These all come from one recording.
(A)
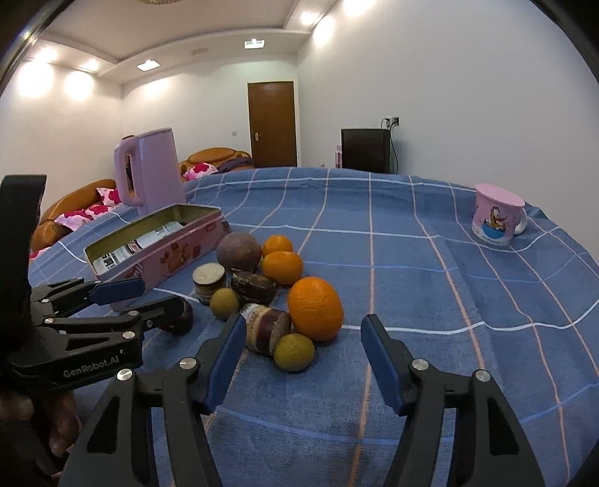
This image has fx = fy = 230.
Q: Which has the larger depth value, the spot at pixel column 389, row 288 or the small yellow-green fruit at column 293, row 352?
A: the spot at pixel column 389, row 288
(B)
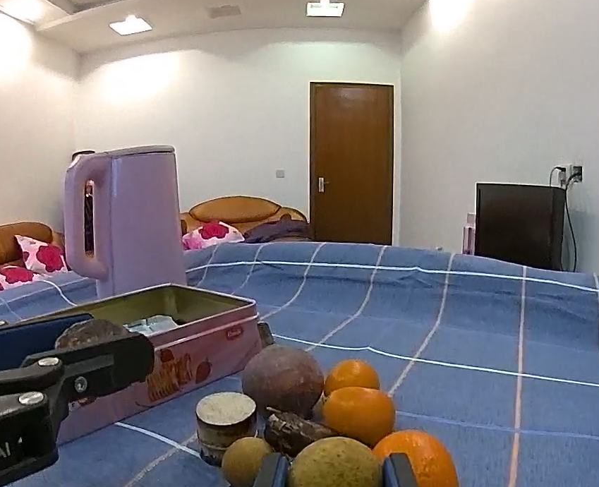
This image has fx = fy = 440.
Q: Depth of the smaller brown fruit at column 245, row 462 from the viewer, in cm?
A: roughly 18 centimetres
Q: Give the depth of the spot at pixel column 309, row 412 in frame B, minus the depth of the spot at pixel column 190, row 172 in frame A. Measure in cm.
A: -288 centimetres
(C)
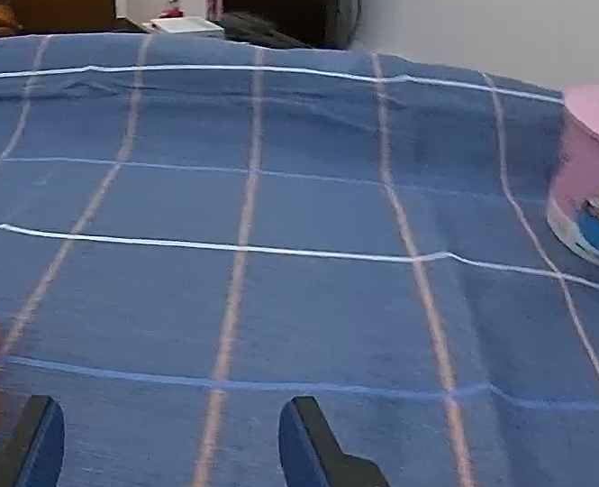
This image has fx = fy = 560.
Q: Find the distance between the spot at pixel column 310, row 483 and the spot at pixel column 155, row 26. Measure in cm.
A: roughly 235 centimetres
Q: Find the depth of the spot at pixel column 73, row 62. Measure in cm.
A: roughly 39 centimetres
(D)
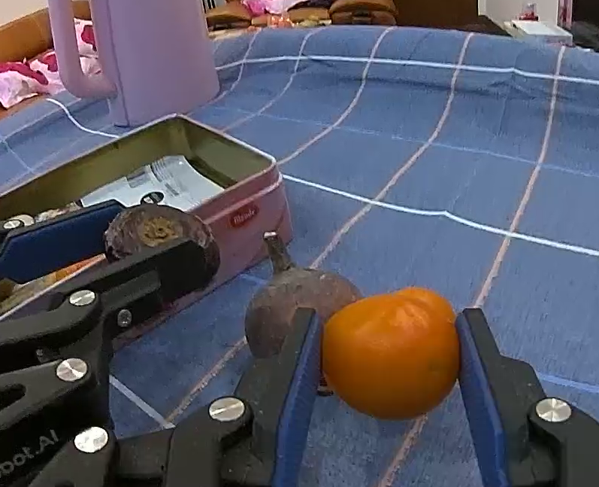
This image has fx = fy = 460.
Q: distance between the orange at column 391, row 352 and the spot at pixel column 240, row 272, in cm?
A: roughly 16 centimetres
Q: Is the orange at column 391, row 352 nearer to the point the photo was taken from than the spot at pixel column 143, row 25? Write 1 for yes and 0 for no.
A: 1
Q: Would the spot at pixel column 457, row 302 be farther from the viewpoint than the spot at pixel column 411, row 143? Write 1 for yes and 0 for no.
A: 0
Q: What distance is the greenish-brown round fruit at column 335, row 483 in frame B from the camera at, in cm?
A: roughly 10 centimetres
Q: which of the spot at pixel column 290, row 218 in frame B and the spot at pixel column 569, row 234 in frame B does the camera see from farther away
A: the spot at pixel column 290, row 218 in frame B
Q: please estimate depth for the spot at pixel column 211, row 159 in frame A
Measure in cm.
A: roughly 349 centimetres
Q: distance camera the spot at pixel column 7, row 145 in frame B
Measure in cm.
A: roughly 315 centimetres
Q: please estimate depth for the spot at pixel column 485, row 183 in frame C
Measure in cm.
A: roughly 38 centimetres
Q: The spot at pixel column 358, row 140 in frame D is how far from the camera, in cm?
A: roughly 36 centimetres
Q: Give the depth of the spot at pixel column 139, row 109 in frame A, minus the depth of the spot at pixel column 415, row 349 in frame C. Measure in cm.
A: 268 centimetres
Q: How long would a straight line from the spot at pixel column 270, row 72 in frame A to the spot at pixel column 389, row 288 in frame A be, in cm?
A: roughly 483 centimetres
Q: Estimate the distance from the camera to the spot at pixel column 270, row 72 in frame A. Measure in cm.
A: roughly 335 centimetres
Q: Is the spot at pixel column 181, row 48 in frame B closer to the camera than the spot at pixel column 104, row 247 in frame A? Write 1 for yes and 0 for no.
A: 0
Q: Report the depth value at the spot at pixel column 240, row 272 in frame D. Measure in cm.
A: roughly 26 centimetres
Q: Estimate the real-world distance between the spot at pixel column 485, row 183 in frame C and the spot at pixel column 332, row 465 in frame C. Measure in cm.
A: roughly 32 centimetres
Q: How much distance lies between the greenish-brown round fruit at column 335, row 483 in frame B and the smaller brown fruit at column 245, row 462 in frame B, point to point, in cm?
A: roughly 10 centimetres
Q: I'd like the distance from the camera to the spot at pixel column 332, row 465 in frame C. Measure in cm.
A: roughly 9 centimetres
